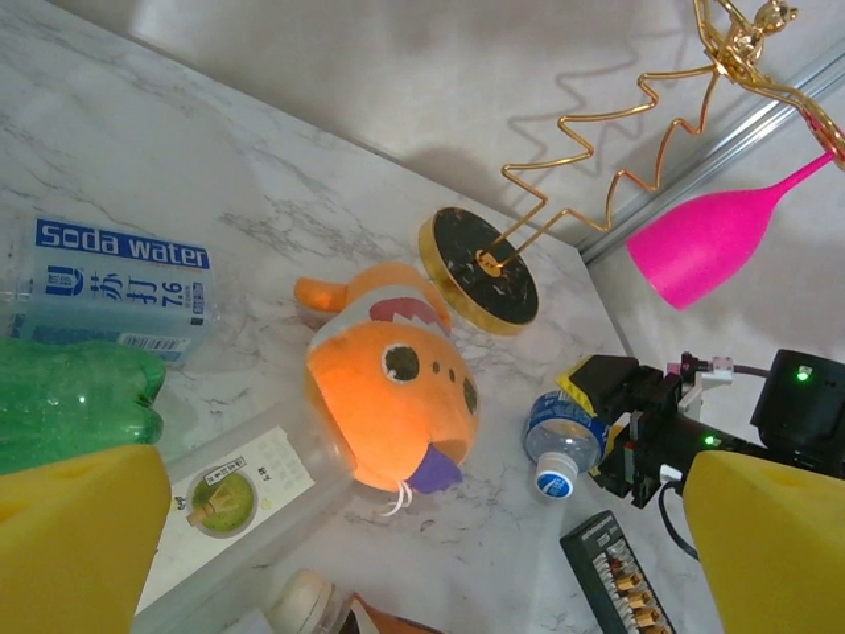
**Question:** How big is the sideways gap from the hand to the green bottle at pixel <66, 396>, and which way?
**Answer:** 14.0 centimetres left

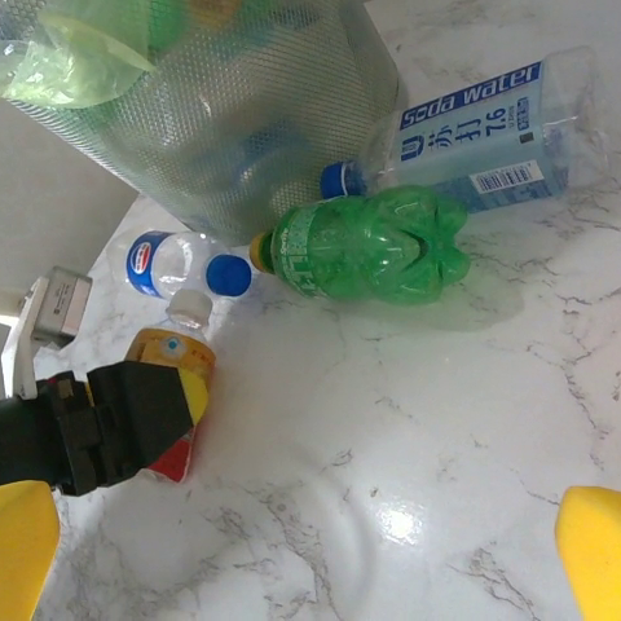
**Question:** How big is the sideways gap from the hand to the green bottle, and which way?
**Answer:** 3.3 centimetres right

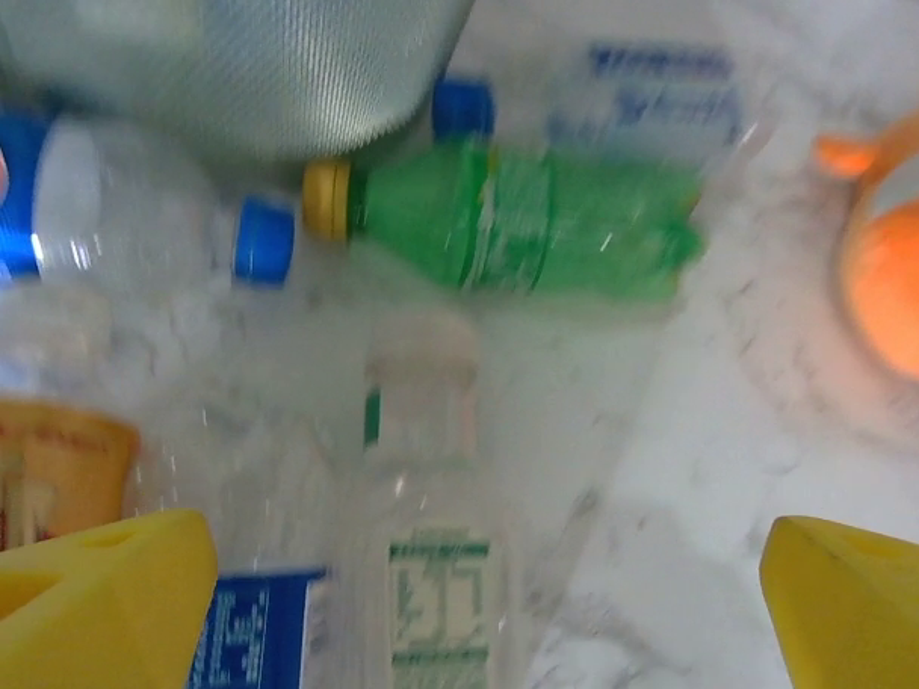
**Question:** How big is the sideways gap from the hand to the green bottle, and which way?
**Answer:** 1.5 centimetres right

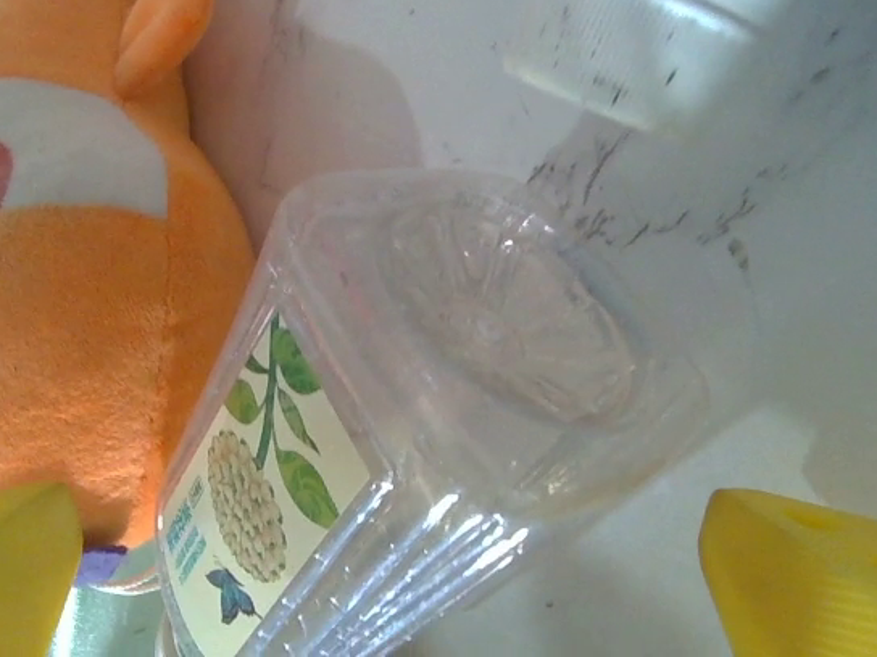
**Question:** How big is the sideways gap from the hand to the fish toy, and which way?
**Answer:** 7.1 centimetres left

